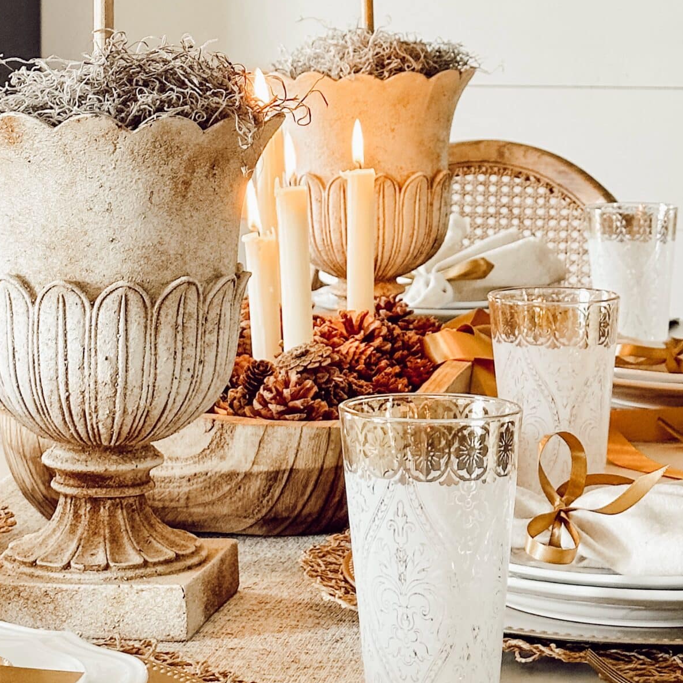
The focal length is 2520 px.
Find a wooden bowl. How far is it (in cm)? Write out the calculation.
Position in the image: (222, 475)
Edge pixels: (7, 460), (343, 484)
Span in pixels = sqrt((343 - 7)^2 + (484 - 460)^2) = 337 px
Physical span ≈ 19.8 cm
Distance = focal length * physical span / span in pixels = 2520 * 19.8 / 337 = 148.1 cm
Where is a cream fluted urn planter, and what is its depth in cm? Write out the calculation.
Position in the image: (103, 338)
Edge pixels: (103, 629), (107, 117)
Span in pixels = sqrt((107 - 103)^2 + (629 - 117)^2) = 512 px
Physical span ≈ 27.1 cm
Distance = focal length * physical span / span in pixels = 2520 * 27.1 / 512 = 133.4 cm
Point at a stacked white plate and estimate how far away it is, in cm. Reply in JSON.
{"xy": [49, 652], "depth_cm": 118.5}
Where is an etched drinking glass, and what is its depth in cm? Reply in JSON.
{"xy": [431, 553], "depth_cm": 117.2}
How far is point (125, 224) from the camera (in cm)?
132.5
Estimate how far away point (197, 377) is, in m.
1.349
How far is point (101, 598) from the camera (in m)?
1.327
